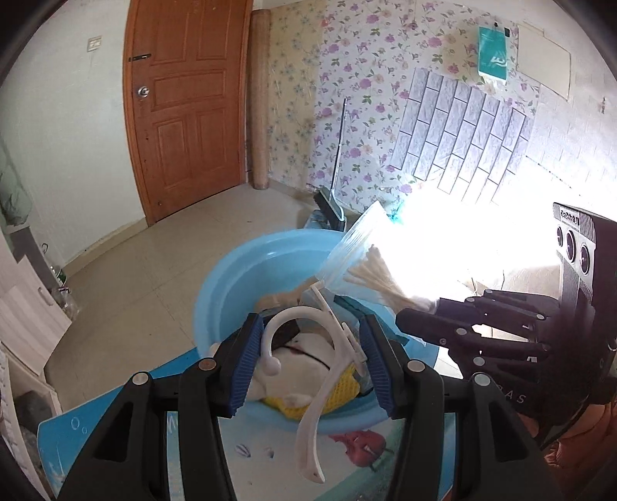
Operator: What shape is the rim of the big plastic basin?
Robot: Round
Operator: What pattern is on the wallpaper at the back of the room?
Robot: The wallpaper has a floral pattern.
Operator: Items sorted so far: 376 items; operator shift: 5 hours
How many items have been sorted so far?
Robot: 376 items
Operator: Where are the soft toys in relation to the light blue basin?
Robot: The soft toys are in the light blue basin.
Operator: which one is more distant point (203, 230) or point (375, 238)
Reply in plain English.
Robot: When point (203, 230) and point (375, 238) are compared by camera distance, the farther is point (203, 230).
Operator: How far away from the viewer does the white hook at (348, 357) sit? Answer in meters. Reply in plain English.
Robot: The white hook at (348, 357) lies at roughly 0.109 m from the camera.
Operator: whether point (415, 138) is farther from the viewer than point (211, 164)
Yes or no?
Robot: no
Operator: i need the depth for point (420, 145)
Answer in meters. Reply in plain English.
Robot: The camera is separated from point (420, 145) by 1.006 m.
